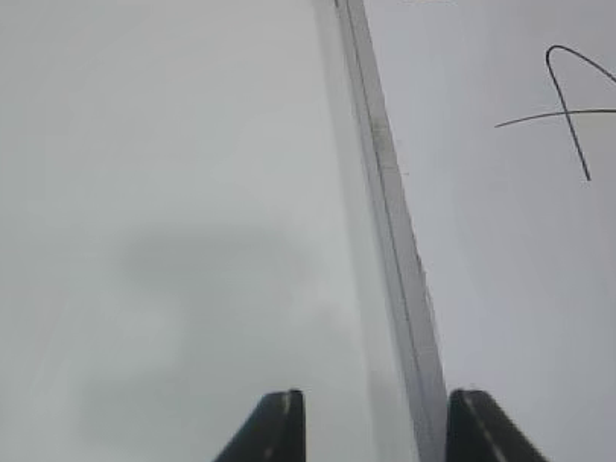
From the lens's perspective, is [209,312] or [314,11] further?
[314,11]

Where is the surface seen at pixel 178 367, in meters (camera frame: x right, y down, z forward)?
(-0.058, 0.061, 0.341)

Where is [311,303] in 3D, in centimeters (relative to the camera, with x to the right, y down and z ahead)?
(0.1, 3.4, 35.2)

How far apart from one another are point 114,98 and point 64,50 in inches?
2.62

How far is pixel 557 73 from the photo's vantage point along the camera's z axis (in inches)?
16.67

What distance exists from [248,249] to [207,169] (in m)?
0.07

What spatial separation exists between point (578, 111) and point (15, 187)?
0.31m

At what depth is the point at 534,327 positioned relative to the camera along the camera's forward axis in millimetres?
323

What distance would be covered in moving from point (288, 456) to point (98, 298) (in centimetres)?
29.3

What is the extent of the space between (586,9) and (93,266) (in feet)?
1.07

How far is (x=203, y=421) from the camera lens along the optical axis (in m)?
0.32

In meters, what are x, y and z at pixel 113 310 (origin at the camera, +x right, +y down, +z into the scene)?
(-0.093, 0.038, 0.367)

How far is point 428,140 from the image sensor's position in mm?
406

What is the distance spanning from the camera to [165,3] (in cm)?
52.5

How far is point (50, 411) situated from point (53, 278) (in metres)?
0.07

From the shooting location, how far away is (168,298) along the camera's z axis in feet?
1.20

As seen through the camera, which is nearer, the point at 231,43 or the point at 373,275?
the point at 373,275

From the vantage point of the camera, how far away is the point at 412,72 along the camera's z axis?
442 mm

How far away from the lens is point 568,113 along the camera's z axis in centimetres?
40.3

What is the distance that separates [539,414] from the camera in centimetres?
29.8
